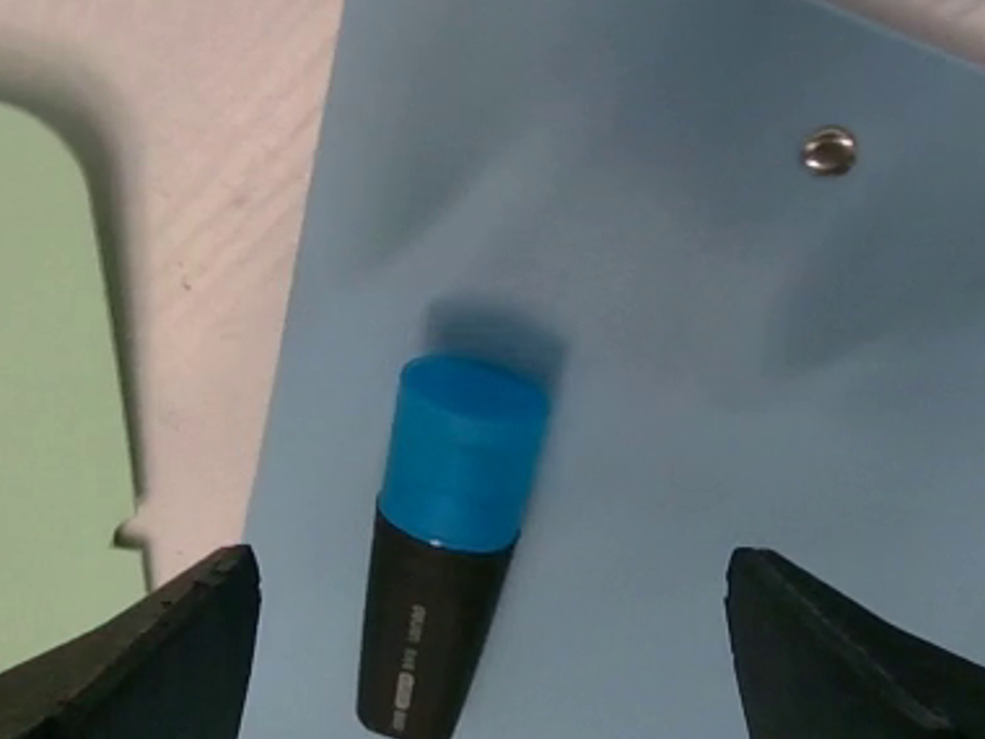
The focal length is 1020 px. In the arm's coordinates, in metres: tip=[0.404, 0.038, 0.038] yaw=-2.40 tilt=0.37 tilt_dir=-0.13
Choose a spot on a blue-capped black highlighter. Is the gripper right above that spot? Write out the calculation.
Blue-capped black highlighter: pixel (447, 545)
Where the gripper would land: (538, 453)
Error right in the picture ≈ -0.016 m
Error up in the picture ≈ -0.019 m
Picture right, in the arm's axes = (cos(yaw), sin(yaw)) = (cos(-2.40), sin(-2.40)) = (-0.737, -0.675)
Picture up, in the arm's axes = (-sin(yaw), cos(yaw)) = (0.675, -0.737)
Move = error right * picture right + error up * picture up = -0.016 * (-0.737, -0.675) + (-0.019) * (0.675, -0.737) = (-0.001, 0.025) m
Goal = tip + move = (0.404, 0.038) + (-0.001, 0.025) = (0.403, 0.063) m
Distance to move = sqrt((-0.001)^2 + 0.025^2) = 0.025 m
Lined up (within 0.02 m)? 0.025 >= 0.02, so no
